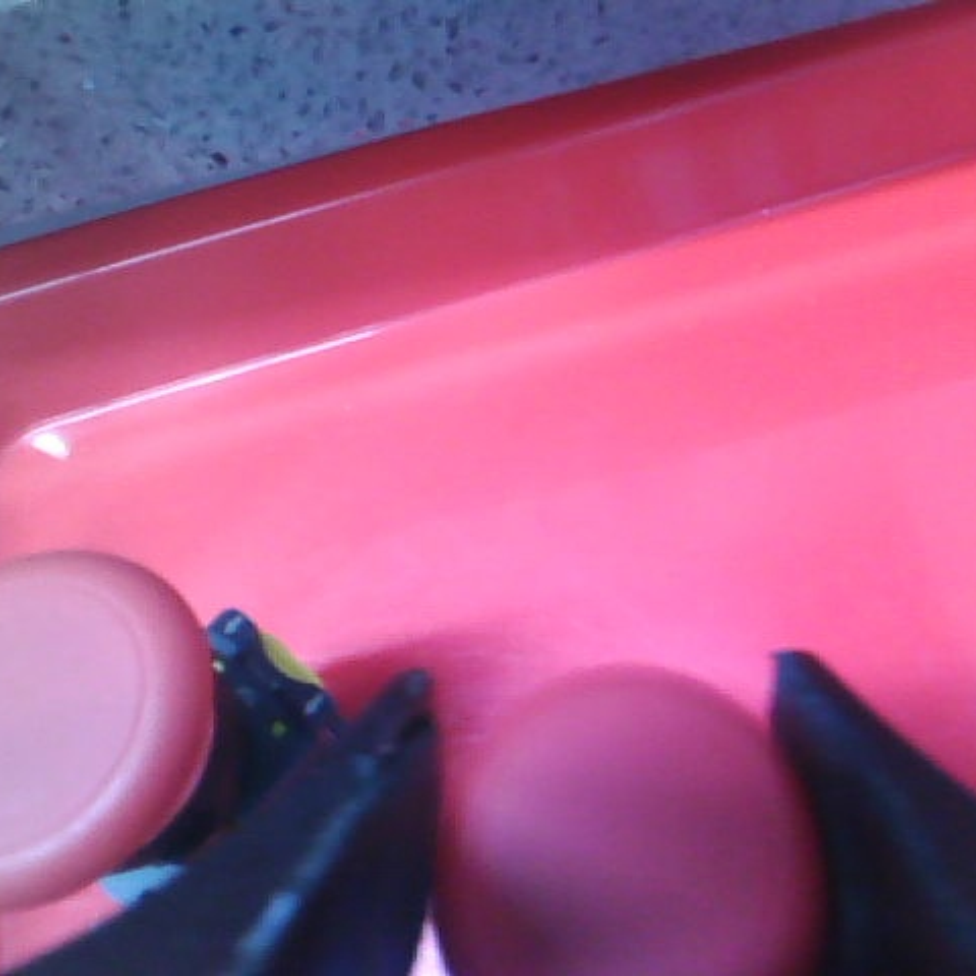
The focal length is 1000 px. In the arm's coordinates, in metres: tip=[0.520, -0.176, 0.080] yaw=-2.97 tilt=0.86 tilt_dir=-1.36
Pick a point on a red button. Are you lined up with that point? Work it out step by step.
Red button: pixel (631, 834)
Where the gripper would land if lowered straight down: (619, 739)
Gap right in the picture: about 0.002 m
Gap up in the picture: about -0.013 m
Picture right, in the arm's axes = (cos(yaw), sin(yaw)) = (cos(-2.97), sin(-2.97)) = (-0.985, -0.171)
Picture up, in the arm's axes = (-sin(yaw), cos(yaw)) = (0.171, -0.985)
Move = gap right * picture right + gap up * picture up = 0.002 * (-0.985, -0.171) + (-0.013) * (0.171, -0.985) = (-0.004, 0.012) m
Target = tip + move = (0.520, -0.176) + (-0.004, 0.012) = (0.516, -0.164) m
Distance to move = sqrt((-0.004)^2 + 0.012^2) = 0.013 m
Lined up (within 0.02 m)? 0.013 < 0.02, so yes
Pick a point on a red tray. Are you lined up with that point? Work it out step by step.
Red tray: pixel (763, 407)
Where the gripper would land if lowered straight down: (619, 739)
Gap right in the picture: about 0.028 m
Gap up in the picture: about 0.082 m
Picture right, in the arm's axes = (cos(yaw), sin(yaw)) = (cos(-2.97), sin(-2.97)) = (-0.985, -0.171)
Picture up, in the arm's axes = (-sin(yaw), cos(yaw)) = (0.171, -0.985)
Move = gap right * picture right + gap up * picture up = 0.028 * (-0.985, -0.171) + 0.082 * (0.171, -0.985) = (-0.014, -0.086) m
Target = tip + move = (0.520, -0.176) + (-0.014, -0.086) = (0.506, -0.262) m
Distance to move = sqrt((-0.014)^2 + (-0.086)^2) = 0.087 m
Lined up (within 0.02 m)? 0.087 >= 0.02, so no
